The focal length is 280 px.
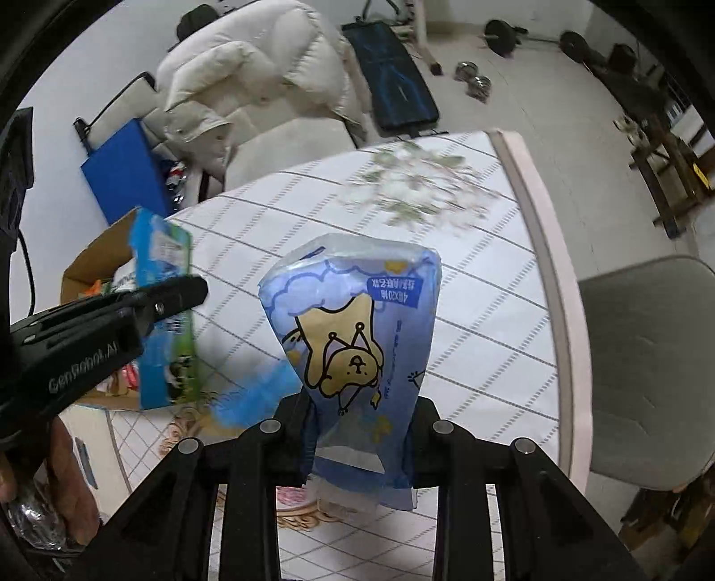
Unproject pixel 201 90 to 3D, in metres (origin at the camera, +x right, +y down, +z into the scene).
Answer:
(-0.414, -0.572, 0.482)

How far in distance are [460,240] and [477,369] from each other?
0.144 m

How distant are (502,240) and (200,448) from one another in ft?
1.073

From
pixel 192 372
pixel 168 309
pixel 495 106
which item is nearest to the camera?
pixel 168 309

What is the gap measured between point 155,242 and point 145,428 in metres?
0.334

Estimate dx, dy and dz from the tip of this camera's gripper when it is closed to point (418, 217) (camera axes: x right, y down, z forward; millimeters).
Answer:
(72, -136, 172)

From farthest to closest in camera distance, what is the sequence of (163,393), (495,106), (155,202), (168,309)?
(495,106), (155,202), (163,393), (168,309)

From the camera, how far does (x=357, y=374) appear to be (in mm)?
88

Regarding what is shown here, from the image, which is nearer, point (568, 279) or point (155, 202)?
point (568, 279)

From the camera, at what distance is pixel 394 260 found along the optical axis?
7.6cm

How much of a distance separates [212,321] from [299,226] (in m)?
0.171

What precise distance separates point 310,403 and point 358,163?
315mm

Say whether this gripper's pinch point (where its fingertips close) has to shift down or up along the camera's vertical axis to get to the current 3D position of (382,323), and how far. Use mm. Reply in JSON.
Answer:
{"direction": "up", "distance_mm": 31}

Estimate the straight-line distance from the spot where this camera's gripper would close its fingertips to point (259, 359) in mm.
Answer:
224

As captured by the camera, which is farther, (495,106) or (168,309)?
(495,106)

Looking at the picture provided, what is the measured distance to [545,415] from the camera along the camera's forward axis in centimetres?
24.6

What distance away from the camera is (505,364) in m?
0.265

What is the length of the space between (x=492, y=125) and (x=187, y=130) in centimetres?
128.9

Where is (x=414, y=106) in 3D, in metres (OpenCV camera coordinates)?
(0.261, -0.887, 0.986)

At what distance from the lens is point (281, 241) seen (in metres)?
0.329

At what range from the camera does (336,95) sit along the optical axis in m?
0.596

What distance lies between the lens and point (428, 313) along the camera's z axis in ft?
0.252

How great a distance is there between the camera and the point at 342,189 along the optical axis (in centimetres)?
32.3

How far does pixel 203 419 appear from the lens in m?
0.323

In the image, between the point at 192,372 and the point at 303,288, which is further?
the point at 192,372

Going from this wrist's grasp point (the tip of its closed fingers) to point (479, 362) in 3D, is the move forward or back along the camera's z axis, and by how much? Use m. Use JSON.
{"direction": "forward", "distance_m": 0.142}

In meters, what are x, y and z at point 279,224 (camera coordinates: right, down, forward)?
(-0.097, -0.101, 0.333)
